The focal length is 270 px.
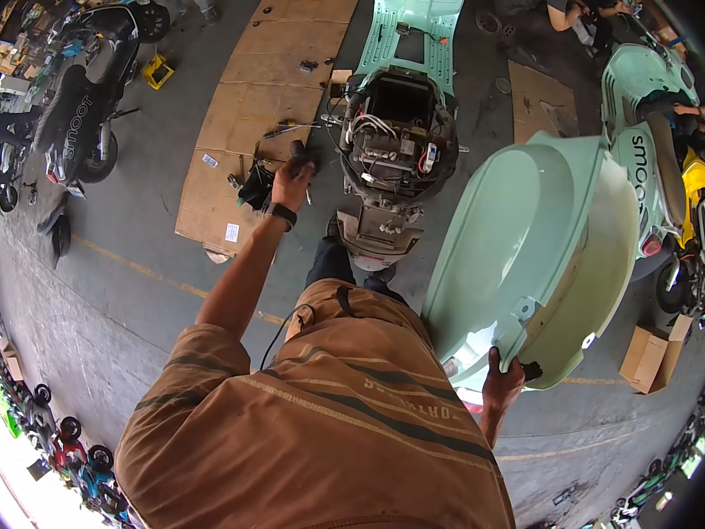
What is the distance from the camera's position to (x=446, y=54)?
37.66 inches

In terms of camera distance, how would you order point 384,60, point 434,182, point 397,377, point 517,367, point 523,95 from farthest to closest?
point 523,95 → point 384,60 → point 434,182 → point 517,367 → point 397,377

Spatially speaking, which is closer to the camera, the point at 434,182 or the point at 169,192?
the point at 434,182

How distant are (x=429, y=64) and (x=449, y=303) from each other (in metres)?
1.074

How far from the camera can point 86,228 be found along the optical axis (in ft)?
5.154

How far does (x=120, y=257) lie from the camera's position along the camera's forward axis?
1.583 meters

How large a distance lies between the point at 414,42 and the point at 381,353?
1.235 m

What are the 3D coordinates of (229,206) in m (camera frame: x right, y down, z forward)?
(-0.704, -0.332, 1.426)

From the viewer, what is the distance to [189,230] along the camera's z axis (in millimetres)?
1477

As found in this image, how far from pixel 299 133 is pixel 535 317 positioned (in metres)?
1.428

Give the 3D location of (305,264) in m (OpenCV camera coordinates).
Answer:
(-0.264, 0.000, 1.508)

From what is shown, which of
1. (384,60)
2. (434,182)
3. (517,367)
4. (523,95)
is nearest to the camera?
(517,367)

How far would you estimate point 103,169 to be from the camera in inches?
54.26

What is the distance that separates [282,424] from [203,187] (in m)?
1.643

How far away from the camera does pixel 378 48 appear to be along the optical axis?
3.131ft

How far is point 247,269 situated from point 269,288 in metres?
1.157

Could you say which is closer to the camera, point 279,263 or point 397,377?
point 397,377

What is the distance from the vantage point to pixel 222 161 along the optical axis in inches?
56.18

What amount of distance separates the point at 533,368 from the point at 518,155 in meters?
0.548

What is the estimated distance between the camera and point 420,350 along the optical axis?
354mm

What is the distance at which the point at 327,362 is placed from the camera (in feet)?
0.844

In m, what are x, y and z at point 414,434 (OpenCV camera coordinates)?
(0.057, 0.151, 0.204)

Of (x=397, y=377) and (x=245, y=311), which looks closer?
(x=397, y=377)
